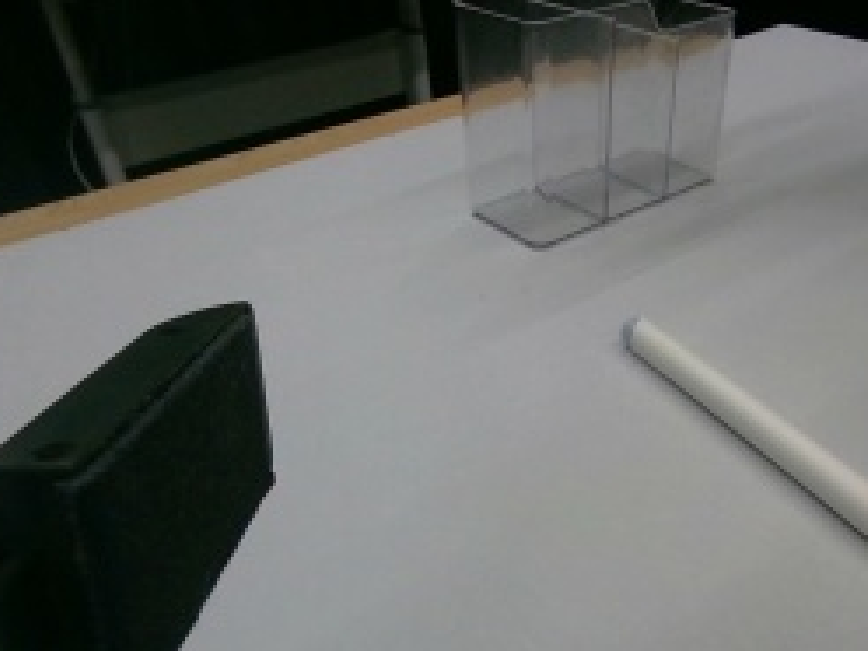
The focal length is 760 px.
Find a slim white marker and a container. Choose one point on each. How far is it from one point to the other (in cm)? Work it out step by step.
Slim white marker: pixel (859, 502), depth: about 21.5 cm
Container: pixel (596, 54), depth: about 32.7 cm
Gap across the image: about 18.6 cm
Depth gap = 32.7 - 21.5 = 11.2 cm
Total distance = sqrt(gap across the image^2 + depth gap^2) = sqrt(18.6^2 + 11.2^2) = 21.7 cm
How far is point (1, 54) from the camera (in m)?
1.501
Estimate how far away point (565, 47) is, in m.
0.319
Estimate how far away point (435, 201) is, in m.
0.416
